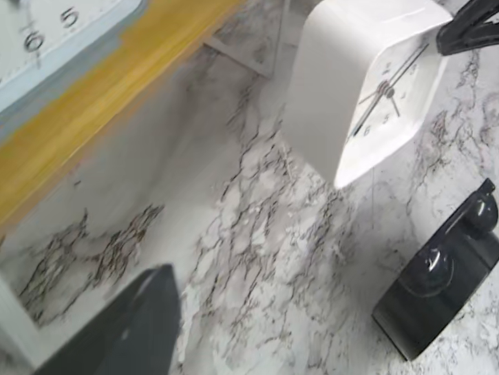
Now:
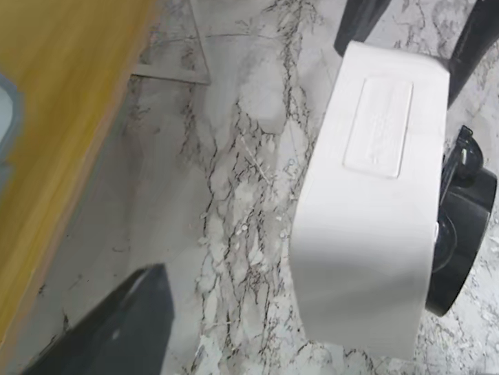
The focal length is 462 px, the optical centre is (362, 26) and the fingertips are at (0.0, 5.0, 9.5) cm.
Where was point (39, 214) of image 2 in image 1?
[126, 83]
